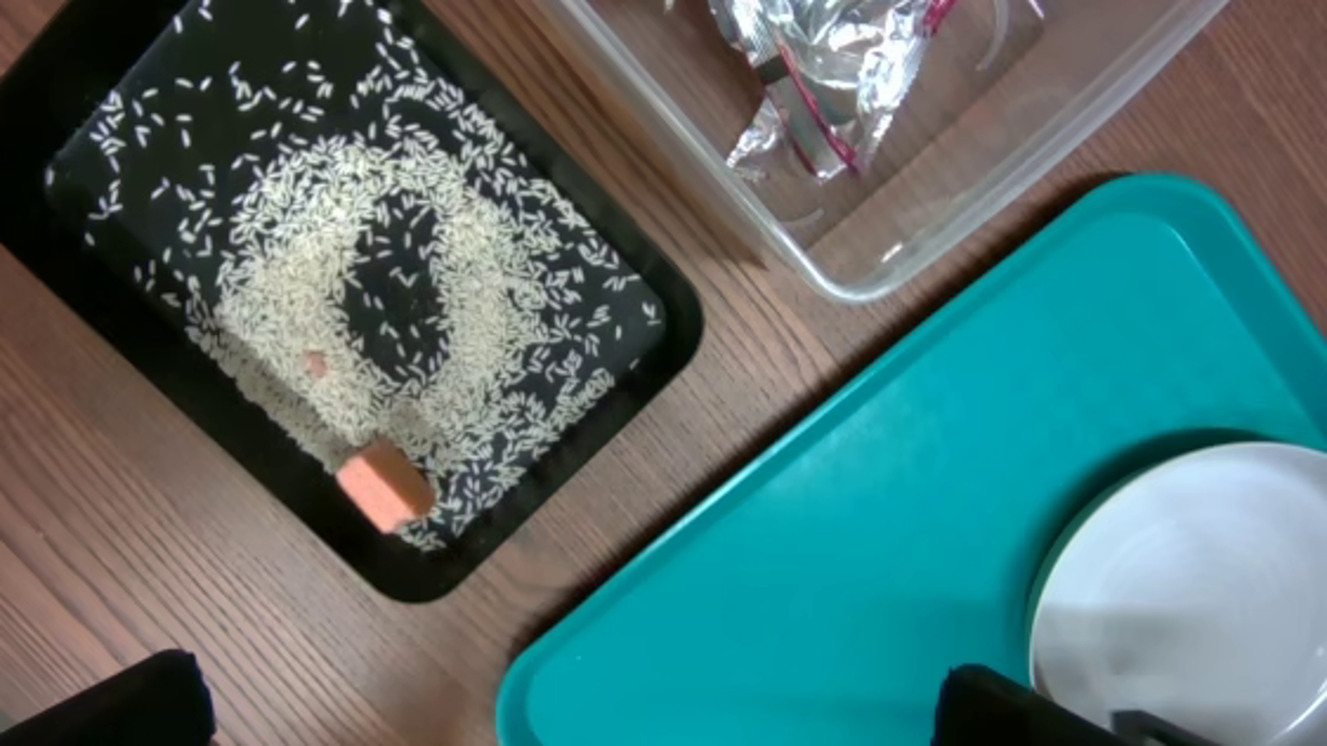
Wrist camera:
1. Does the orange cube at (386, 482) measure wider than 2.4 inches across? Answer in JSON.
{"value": false}
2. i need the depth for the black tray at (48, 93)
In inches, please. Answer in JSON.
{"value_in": 12.2}
